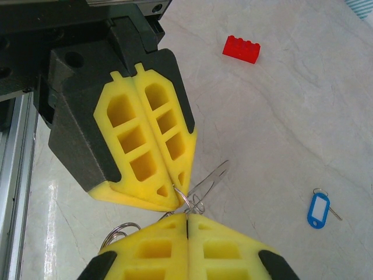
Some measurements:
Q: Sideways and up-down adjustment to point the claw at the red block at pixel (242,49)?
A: 10.3 centimeters to the right; 3.9 centimeters up
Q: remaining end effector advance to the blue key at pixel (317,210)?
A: About 15.7 centimeters
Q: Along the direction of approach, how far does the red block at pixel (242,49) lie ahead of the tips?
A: About 37.8 centimeters
